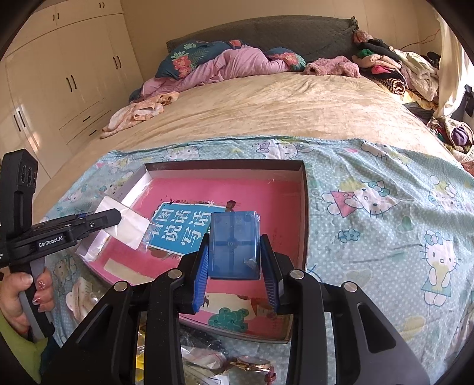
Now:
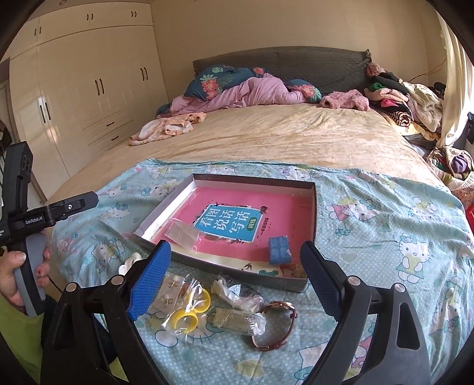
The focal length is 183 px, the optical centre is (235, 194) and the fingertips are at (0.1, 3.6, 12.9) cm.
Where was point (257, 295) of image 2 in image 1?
[218, 346]
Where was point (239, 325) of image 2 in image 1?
out of view
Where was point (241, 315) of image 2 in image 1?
[192, 377]
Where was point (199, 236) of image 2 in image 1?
[145, 252]
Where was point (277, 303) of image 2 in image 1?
[244, 365]
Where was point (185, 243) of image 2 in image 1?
[129, 263]
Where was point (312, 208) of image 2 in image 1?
[302, 199]
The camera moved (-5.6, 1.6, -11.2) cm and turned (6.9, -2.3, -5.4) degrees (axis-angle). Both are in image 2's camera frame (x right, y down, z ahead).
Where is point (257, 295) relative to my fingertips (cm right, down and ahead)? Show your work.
Match in image 1: (218, 346)
Lens distortion: too large to triangulate
Depth ≈ 21.1 cm
Right of the camera ≈ 2.9 cm
Down from the camera ≈ 13.1 cm
Offset = (right, down, depth) - fingertips = (2.9, 13.1, 21.1) - (0.1, 3.6, 12.9) = (2.8, 9.5, 8.2) cm
If I closed now, would that point be between the fingertips? no
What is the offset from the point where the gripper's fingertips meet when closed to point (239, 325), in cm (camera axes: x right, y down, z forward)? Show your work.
Match in image 1: out of view, so can't triangulate
Depth ≈ 17.7 cm
Right of the camera ≈ 0.5 cm
Down from the camera ≈ 15.6 cm
Offset = (right, down, depth) - fingertips = (0.5, 15.6, 17.7) - (0.1, 3.6, 12.9) = (0.4, 12.0, 4.8) cm
If I closed now, would that point be between the fingertips? no
